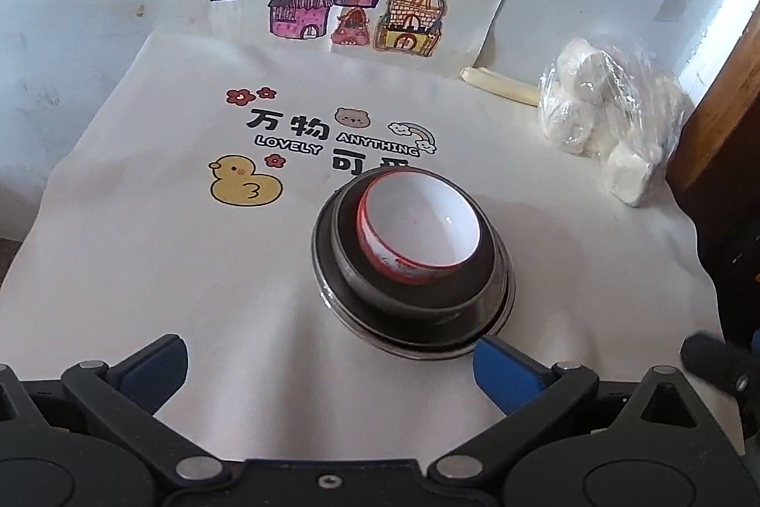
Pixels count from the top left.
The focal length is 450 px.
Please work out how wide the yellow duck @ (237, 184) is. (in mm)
58

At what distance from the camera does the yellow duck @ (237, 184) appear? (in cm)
38.7

